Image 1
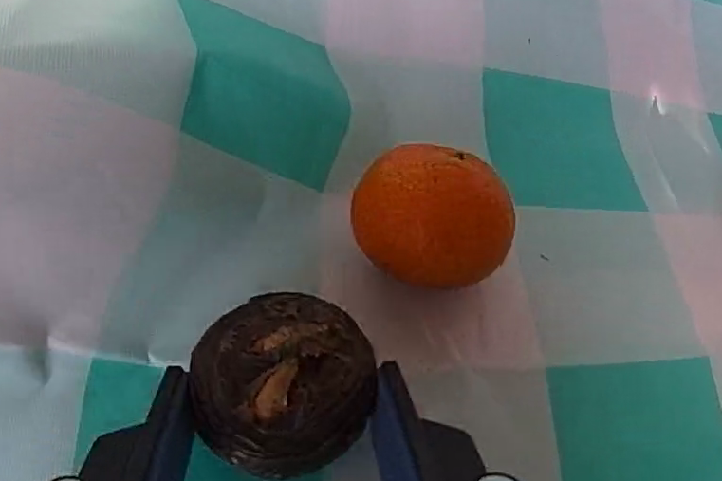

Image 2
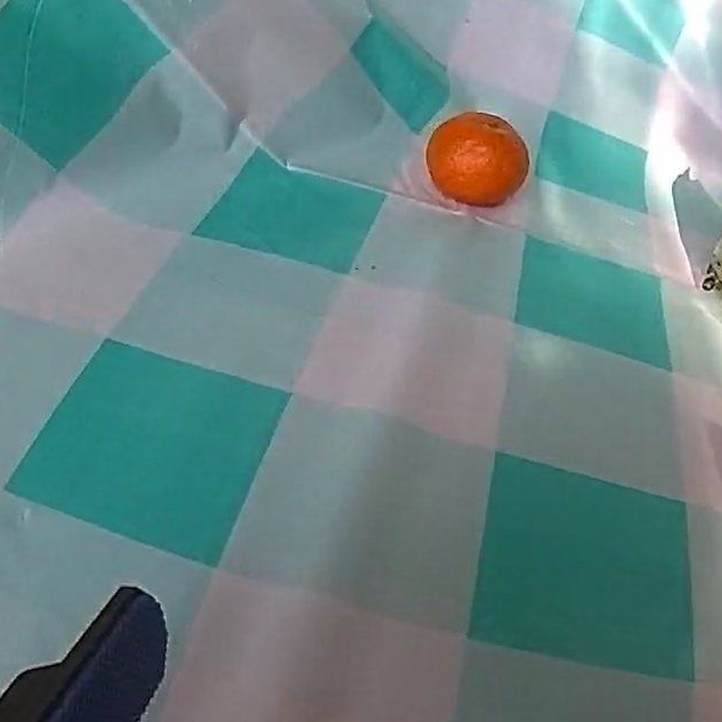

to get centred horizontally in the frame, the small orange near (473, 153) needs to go left.
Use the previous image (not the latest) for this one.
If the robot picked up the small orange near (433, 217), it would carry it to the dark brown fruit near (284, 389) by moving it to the left in the frame.
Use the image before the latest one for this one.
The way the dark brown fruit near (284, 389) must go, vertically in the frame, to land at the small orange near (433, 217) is up.
